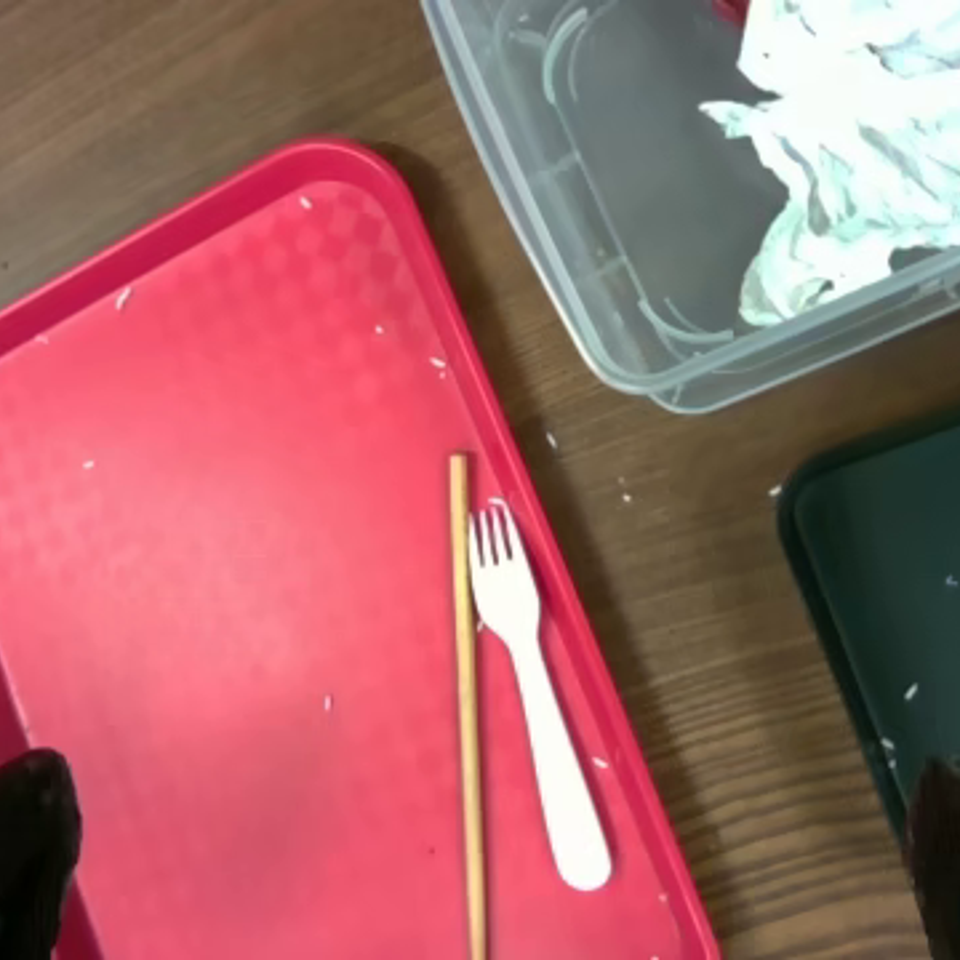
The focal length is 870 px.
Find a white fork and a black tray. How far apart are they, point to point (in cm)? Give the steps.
White fork: pixel (508, 598), depth ≈ 35.2 cm
Black tray: pixel (945, 518), depth ≈ 32.0 cm
Difference across the image ≈ 16.6 cm
Depth difference = 35.2 − 32.0 = 3.2 cm
Straight-line distance = √(difference across the image² + depth difference²) = √(16.6² + 3.2²) = 16.9 cm
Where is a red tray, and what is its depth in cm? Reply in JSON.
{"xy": [169, 444], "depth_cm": 40.0}
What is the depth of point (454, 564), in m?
0.361
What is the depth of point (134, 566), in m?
0.406
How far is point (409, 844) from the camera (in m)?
0.373
